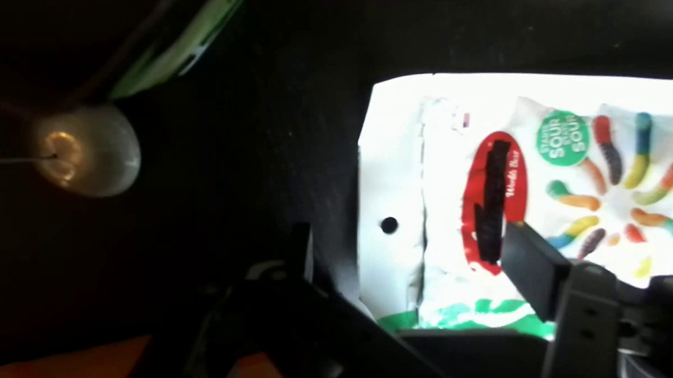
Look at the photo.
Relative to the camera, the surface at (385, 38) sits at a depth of 169 millimetres.
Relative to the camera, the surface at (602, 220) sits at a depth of 200 millimetres.
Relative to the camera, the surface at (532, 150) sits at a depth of 194 millimetres.
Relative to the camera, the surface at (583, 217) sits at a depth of 201 millimetres.
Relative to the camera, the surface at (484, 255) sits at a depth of 204 millimetres.
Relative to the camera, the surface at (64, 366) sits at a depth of 169 millimetres.
